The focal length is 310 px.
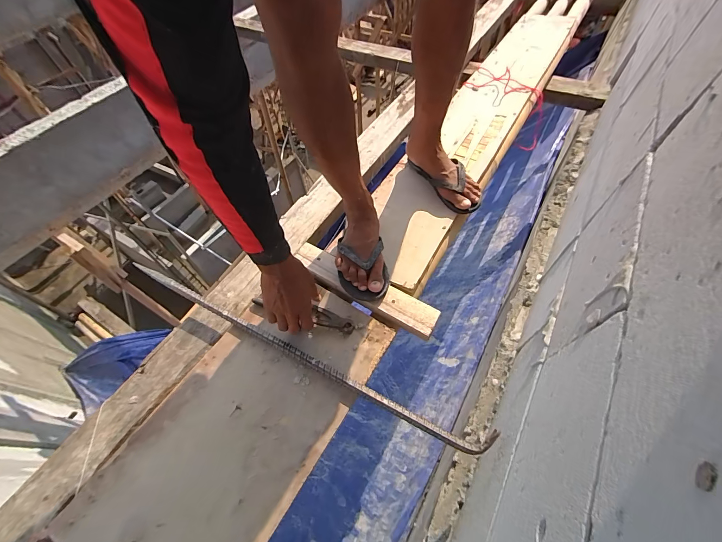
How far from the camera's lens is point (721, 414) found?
17.5 centimetres

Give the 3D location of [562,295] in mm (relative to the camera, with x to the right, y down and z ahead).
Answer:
(358, 43, 547)

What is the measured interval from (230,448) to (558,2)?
2148mm

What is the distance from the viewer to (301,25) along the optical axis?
35.6 centimetres

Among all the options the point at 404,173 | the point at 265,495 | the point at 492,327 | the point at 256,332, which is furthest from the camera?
the point at 492,327

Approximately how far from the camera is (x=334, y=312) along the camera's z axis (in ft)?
2.086

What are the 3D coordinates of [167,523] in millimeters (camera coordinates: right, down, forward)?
(-288, 376, 460)

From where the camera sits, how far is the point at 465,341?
113.9cm

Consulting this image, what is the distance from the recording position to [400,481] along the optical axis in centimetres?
93.5

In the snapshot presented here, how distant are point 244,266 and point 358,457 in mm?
856

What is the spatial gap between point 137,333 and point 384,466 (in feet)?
7.223

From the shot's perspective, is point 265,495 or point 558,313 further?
point 558,313

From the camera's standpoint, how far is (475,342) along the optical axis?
109.3cm

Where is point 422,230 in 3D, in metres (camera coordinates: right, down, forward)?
(0.146, -0.097, 0.739)

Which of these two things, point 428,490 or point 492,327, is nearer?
point 428,490

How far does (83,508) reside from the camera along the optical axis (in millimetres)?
472

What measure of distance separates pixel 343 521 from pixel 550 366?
90.6cm

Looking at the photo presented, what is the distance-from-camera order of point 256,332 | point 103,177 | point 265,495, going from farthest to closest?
point 103,177
point 256,332
point 265,495

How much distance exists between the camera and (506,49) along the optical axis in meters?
1.199

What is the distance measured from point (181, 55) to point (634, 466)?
1.416ft

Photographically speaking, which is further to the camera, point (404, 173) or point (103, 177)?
point (103, 177)

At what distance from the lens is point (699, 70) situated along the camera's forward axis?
0.424m

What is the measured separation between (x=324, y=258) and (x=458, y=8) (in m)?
0.489
